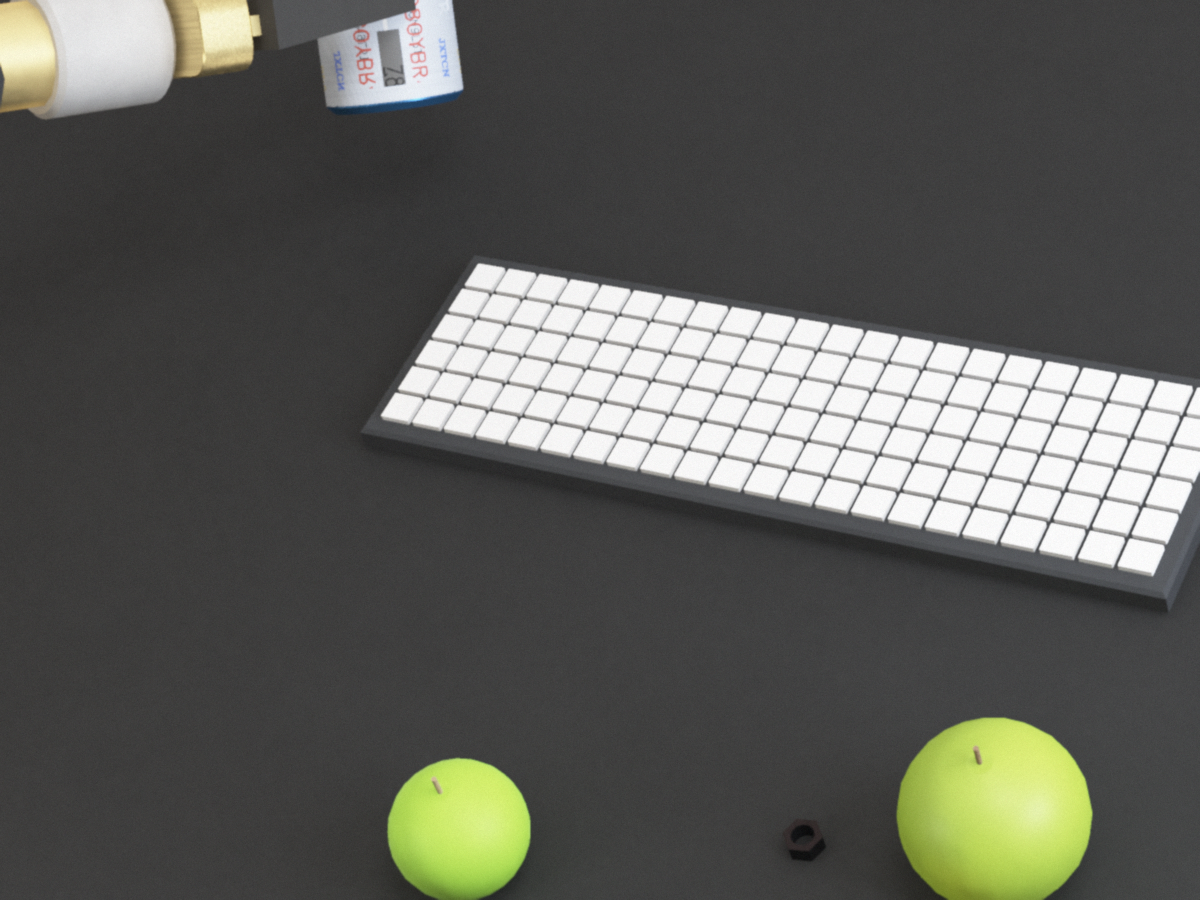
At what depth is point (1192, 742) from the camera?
4.330 feet

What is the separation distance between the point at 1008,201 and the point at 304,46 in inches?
18.44

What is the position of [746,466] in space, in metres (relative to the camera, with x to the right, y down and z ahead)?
(0.071, 0.008, 1.471)

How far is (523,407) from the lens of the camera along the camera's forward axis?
153.7 cm

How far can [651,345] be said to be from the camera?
1.542 metres

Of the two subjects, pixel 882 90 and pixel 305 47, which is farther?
pixel 305 47

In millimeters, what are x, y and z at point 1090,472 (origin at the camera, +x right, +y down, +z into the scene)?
(228, 10, 1413)

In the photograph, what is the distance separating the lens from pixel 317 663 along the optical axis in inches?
58.23

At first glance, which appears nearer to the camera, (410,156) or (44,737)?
(44,737)

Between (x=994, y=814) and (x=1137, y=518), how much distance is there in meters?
0.212

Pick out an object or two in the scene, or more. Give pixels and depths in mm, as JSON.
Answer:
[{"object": "keyboard", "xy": [812, 427], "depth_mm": 1480}]

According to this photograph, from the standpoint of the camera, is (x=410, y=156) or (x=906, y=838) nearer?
(x=906, y=838)

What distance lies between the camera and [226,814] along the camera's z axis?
4.692 ft

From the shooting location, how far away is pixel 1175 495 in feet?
4.565

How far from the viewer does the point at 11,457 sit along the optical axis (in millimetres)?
1633

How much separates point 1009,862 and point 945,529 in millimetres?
218

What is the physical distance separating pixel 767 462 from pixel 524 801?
209 mm

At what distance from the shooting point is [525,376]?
1.551 metres
